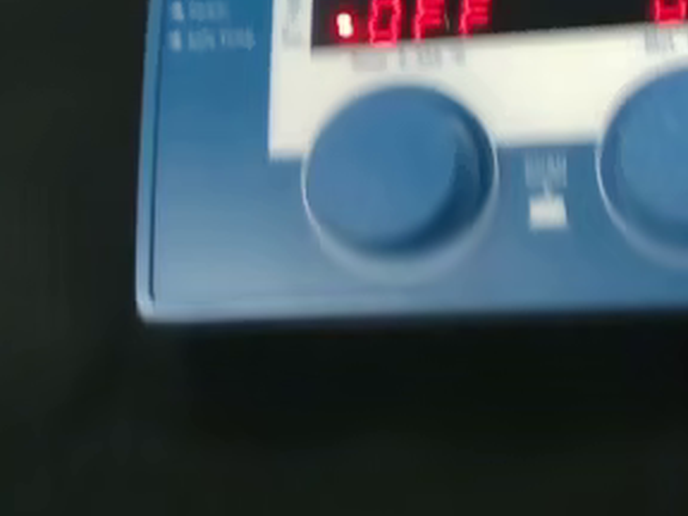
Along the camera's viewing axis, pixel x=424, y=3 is 316 mm out.
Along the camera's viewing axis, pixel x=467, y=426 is 303 mm out.
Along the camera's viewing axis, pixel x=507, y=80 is 304 mm out.
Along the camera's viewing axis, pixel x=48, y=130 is 369 mm out.
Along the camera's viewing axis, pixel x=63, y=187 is 359 mm out.
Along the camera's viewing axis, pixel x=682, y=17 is 297 mm out.
